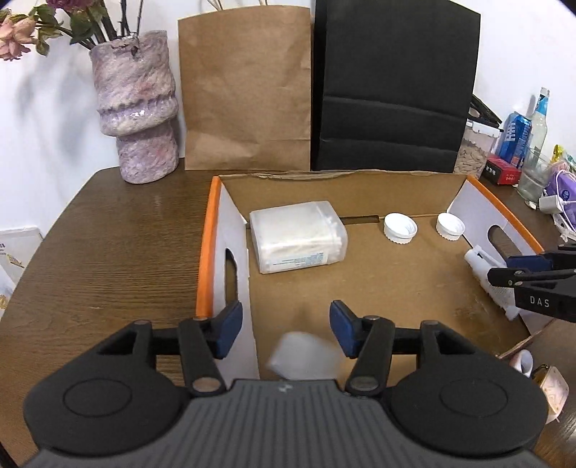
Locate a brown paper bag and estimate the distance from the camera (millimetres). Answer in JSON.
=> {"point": [248, 86], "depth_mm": 351}
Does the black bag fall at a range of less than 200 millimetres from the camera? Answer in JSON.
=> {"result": false}
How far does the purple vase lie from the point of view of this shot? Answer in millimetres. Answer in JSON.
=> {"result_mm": 302}
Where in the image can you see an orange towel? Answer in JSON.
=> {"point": null}
